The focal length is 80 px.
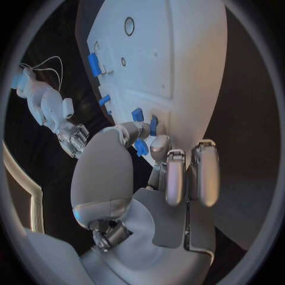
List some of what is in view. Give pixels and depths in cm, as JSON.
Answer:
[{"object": "task board", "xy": [178, 59], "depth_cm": 5.7}]

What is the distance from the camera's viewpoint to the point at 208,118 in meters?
0.068

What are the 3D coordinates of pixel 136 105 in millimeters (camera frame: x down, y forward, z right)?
(-58, 151, -13)

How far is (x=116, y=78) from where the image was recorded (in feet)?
0.513

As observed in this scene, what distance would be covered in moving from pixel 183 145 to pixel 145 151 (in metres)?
0.133

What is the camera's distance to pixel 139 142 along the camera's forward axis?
8.78 inches

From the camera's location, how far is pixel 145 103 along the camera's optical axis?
12.7 cm

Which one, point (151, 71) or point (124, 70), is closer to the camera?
point (151, 71)

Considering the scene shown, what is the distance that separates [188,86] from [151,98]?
0.183ft

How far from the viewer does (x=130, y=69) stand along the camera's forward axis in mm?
107

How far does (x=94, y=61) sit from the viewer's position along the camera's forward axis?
156 mm

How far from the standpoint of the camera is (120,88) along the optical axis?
0.543 feet

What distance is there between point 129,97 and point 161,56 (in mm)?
102

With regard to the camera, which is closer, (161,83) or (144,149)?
(161,83)

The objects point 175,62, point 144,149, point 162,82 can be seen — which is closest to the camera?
point 175,62

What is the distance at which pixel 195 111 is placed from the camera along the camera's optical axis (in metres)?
0.076

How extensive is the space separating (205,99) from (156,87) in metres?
0.060

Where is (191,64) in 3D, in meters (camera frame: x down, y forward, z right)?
(-0.057, 0.052, 0.044)
